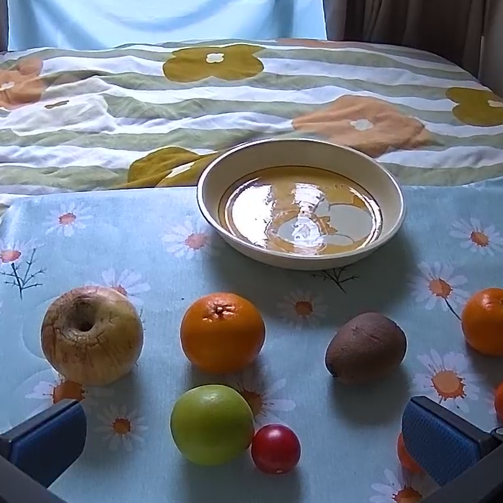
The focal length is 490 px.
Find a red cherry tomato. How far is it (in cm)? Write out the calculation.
Location: (275, 448)
Endpoints: (250, 449), (301, 449)
Apparent size = 301 - 250 = 51 px
Physical size ≈ 3.2 cm
Depth = focal length × physical size / apparent size = 490 × 3.2 / 51 = 30.7 cm
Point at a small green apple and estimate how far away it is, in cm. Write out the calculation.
Location: (212, 425)
Endpoints: (170, 427), (253, 423)
Apparent size = √((253 - 170)² + (427 - 423)²) = 83 px
Physical size ≈ 5.1 cm
Depth = focal length × physical size / apparent size = 490 × 5.1 / 83 = 30.1 cm
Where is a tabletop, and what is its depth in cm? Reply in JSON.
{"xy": [318, 501], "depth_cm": 29.0}
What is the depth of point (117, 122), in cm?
101.5
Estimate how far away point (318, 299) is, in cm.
41.0
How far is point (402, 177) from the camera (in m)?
0.852
